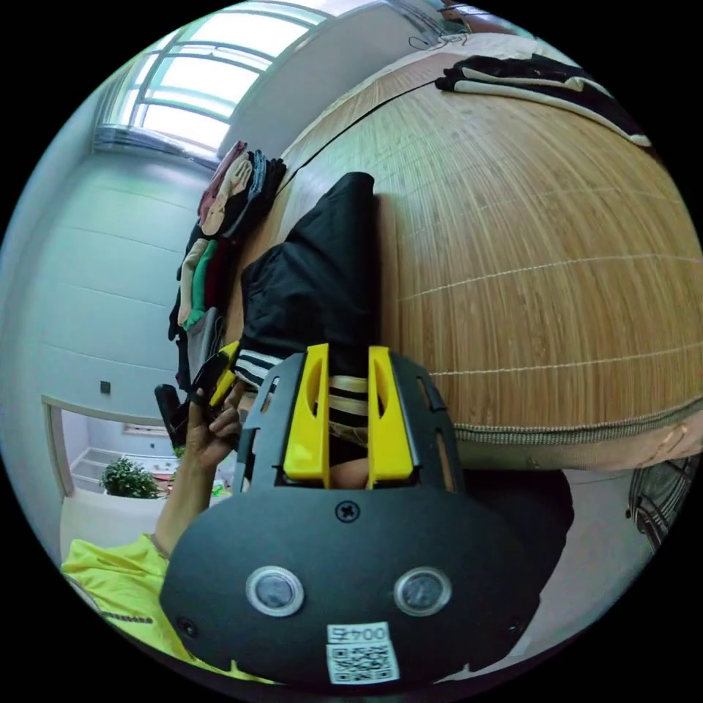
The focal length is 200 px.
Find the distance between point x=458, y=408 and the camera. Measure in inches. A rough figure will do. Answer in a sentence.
Along the camera's viewing axis, point x=458, y=408 is 5 in out.
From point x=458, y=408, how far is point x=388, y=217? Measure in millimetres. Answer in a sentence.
Measured in 3D, the distance from point x=458, y=408 to point x=388, y=217 is 219 mm.
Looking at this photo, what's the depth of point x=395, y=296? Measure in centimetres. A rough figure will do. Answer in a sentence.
Point x=395, y=296 has a depth from the camera of 18 cm.
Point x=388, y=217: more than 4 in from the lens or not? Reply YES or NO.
YES
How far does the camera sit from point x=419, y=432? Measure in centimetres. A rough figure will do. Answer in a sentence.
Point x=419, y=432 sits 7 cm from the camera.
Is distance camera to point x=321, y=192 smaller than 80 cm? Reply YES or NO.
YES
